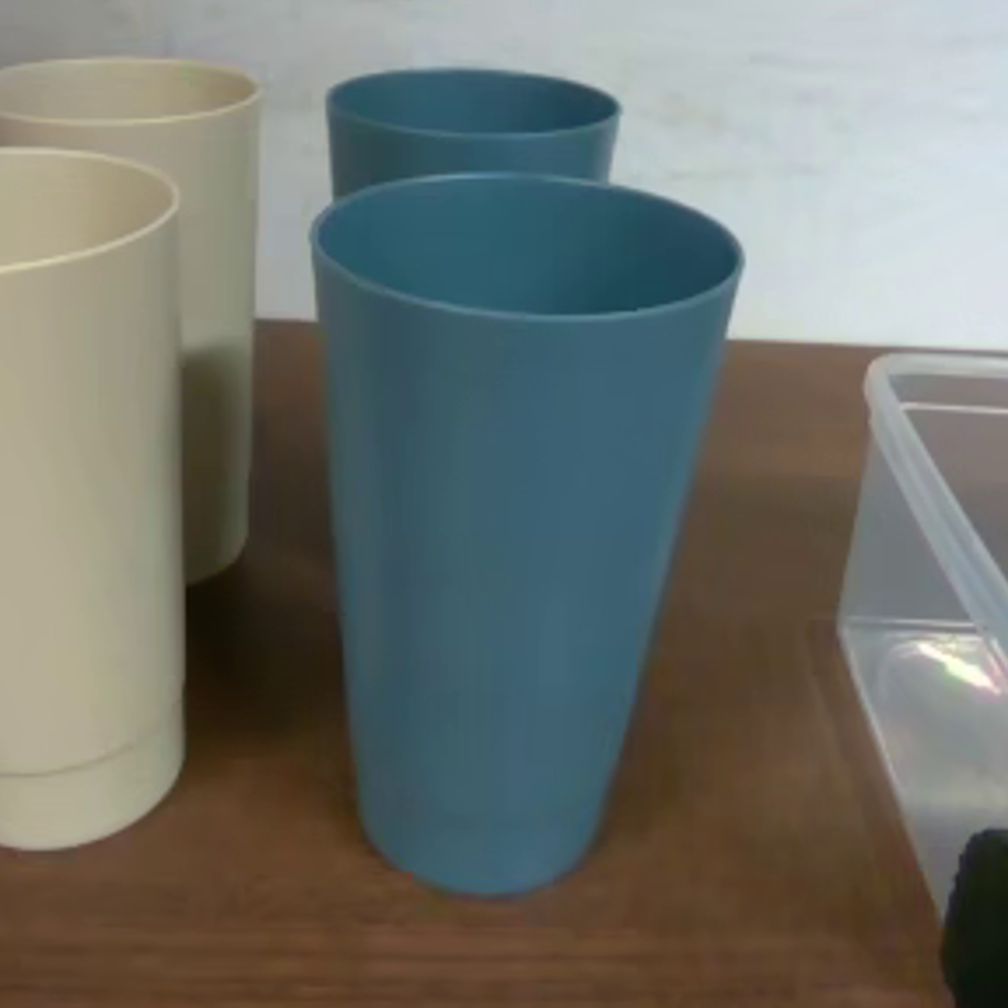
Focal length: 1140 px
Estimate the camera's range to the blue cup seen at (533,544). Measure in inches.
Its depth is about 9.0 inches.
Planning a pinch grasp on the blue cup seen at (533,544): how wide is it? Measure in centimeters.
Somewhere near 7.4 centimeters.
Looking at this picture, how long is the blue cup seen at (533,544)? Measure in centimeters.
Somewhere around 17.7 centimeters.
